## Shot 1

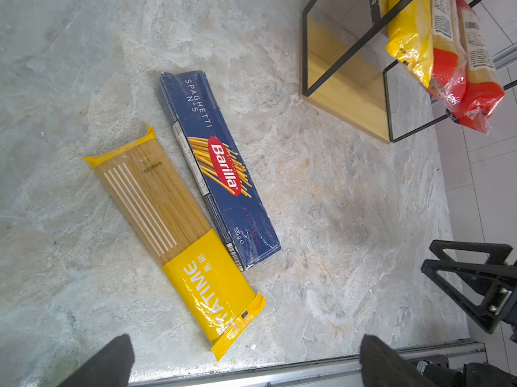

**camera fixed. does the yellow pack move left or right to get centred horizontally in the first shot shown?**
right

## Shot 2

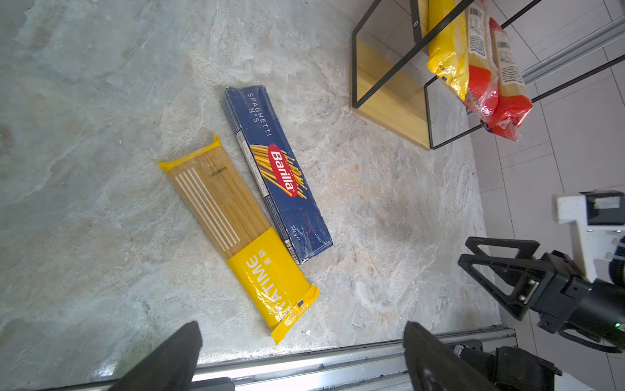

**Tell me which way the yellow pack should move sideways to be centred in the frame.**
right

